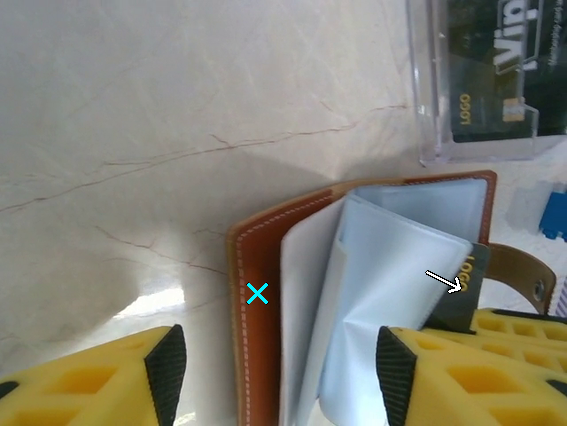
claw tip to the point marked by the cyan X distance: 1.3 inches.
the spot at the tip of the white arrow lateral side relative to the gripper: Right.
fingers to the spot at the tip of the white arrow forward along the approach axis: 1.7 inches.
